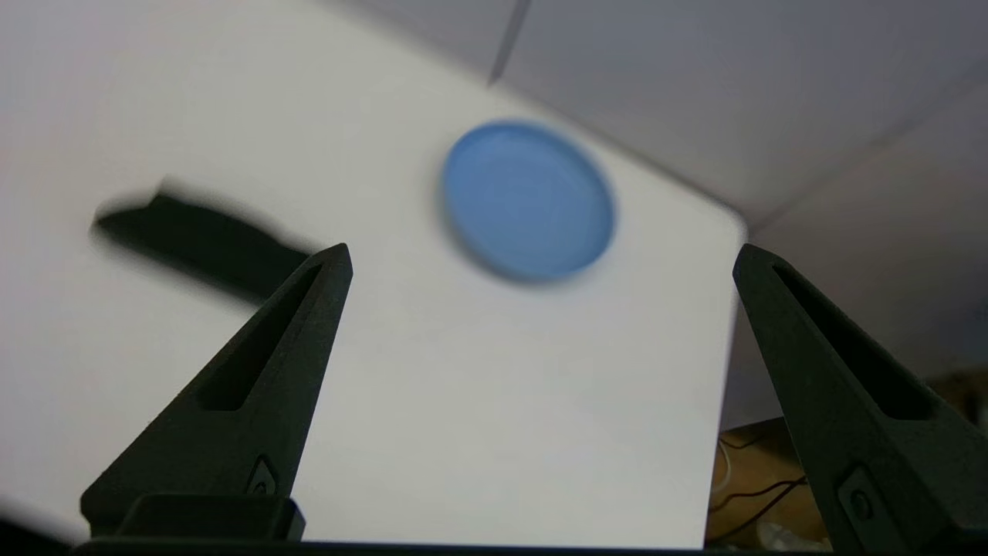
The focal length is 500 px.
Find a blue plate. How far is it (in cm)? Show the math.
Position in the image: (529, 201)
Edges: (447, 156), (604, 251)
Span in the image = √((604 - 447)² + (251 - 156)²) = 184 px
Real span ≈ 19.9 cm
Depth = focal length × real span / span in the image = 500 × 19.9 / 184 = 54.1 cm
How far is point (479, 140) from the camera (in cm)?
56.2
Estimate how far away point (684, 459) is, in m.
0.494
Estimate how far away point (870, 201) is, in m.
0.567
